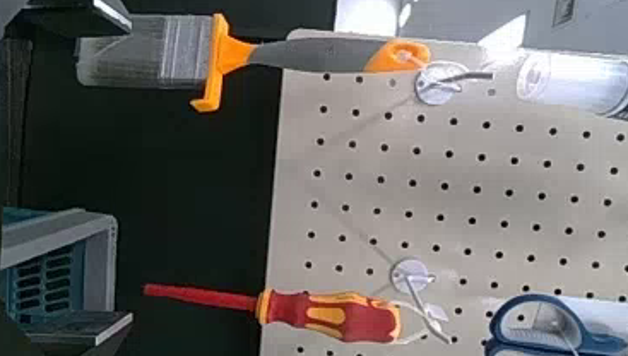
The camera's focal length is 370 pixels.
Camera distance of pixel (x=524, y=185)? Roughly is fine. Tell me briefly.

From the viewpoint of this photo, pixel (x=524, y=185) is 13 in away.

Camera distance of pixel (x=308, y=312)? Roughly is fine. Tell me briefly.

From the viewpoint of this photo, pixel (x=308, y=312) is 10 in away.

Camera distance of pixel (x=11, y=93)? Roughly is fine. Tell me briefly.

From the viewpoint of this photo, pixel (x=11, y=93) is 14 in away.

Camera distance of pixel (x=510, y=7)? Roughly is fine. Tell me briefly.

From the viewpoint of this photo, pixel (x=510, y=7) is 41 in away.

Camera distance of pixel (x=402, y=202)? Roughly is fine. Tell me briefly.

From the viewpoint of this photo, pixel (x=402, y=202) is 13 in away.

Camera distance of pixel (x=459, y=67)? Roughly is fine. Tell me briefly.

From the viewpoint of this photo, pixel (x=459, y=67) is 12 in away.

